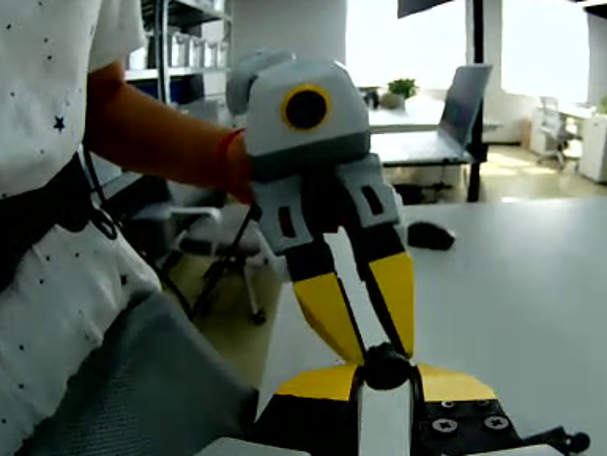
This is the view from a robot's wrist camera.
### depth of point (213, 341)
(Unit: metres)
1.485m

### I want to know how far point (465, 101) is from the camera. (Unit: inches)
31.2in

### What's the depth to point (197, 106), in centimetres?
257.3cm

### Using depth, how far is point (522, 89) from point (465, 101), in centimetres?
416.9cm

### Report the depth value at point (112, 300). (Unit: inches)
9.5in

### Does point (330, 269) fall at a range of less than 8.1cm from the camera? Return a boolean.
False

